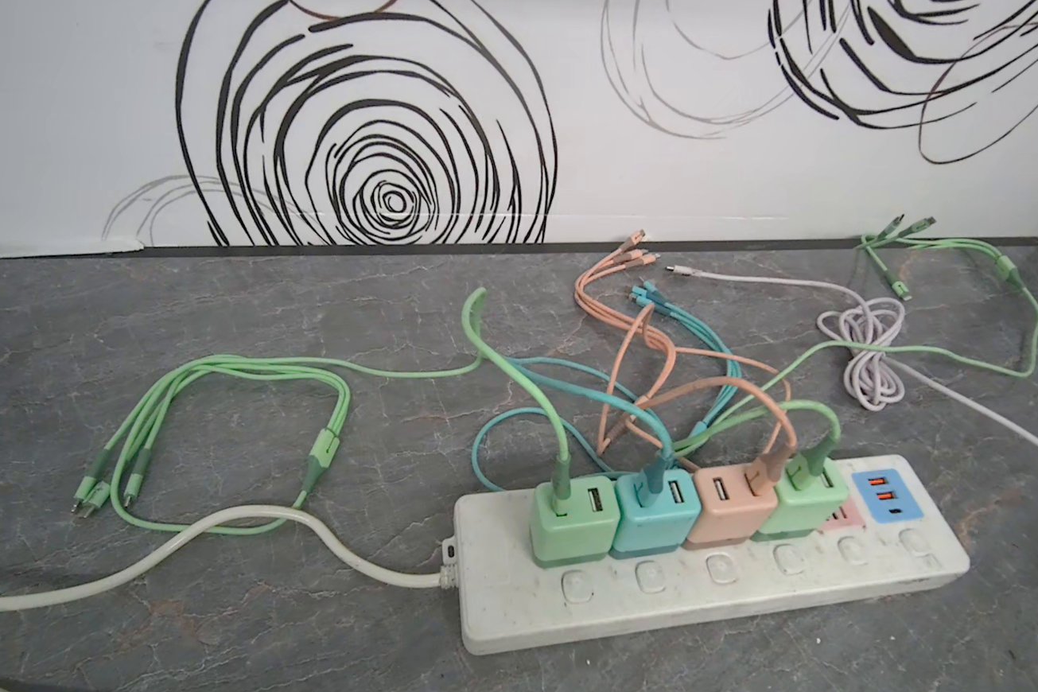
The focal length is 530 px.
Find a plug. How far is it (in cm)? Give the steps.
Pixel: (573, 523)
Endpoints: (531, 527), (619, 513)
Size in the image = √((619 - 531)² + (527 - 513)²) = 89 px
Actual size ≈ 4.4 cm
Distance = focal length · actual size / size in the image = 530 · 4.4 / 89 = 26.2 cm
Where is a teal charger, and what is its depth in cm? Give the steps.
Pixel: (654, 526)
Endpoints: (620, 517), (701, 506)
Size in the image = √((701 - 620)² + (517 - 506)²) = 82 px
Actual size ≈ 4.1 cm
Distance = focal length · actual size / size in the image = 530 · 4.1 / 82 = 26.5 cm
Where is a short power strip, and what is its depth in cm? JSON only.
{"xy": [526, 606], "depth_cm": 27.5}
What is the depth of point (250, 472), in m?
0.339
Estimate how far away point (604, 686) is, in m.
0.285
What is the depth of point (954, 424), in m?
0.419
